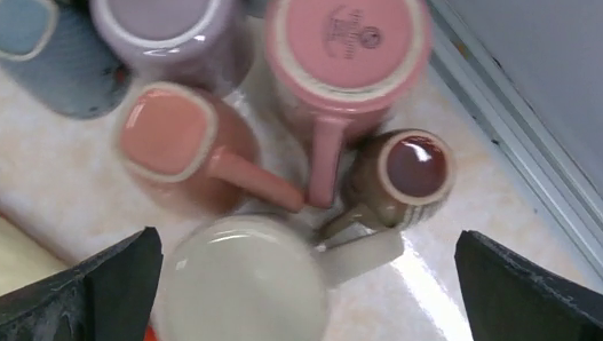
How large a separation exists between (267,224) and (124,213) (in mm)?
180

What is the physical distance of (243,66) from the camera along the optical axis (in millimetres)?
355

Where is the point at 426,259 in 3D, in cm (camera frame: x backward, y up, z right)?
(-34.6, -6.3, 8.9)

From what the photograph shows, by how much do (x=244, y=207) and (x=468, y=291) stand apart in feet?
0.767

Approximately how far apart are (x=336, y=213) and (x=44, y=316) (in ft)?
0.899

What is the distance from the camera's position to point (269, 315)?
0.690 feet

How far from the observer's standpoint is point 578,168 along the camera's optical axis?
40.2 cm

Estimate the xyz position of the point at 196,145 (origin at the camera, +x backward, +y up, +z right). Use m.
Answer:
(-0.257, 0.013, -0.054)

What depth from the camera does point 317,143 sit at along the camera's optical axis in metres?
0.274

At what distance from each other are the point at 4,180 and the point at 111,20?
15.9cm

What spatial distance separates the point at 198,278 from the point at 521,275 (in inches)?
5.57

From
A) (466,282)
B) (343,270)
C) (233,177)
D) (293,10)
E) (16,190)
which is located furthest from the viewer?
(16,190)

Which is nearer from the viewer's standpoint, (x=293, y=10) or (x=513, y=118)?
(x=293, y=10)

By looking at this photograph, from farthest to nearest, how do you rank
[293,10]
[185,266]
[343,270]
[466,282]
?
1. [343,270]
2. [293,10]
3. [185,266]
4. [466,282]

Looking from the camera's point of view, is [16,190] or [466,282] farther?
[16,190]

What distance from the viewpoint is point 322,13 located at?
253 mm

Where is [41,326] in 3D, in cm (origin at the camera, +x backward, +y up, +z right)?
(-8.5, -2.7, -4.4)

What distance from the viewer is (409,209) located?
27.3 centimetres

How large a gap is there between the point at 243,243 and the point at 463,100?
0.808 ft

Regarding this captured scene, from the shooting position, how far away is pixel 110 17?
28.4cm

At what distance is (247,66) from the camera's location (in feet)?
1.190

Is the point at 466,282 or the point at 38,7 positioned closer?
the point at 466,282

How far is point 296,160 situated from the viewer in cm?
35.9
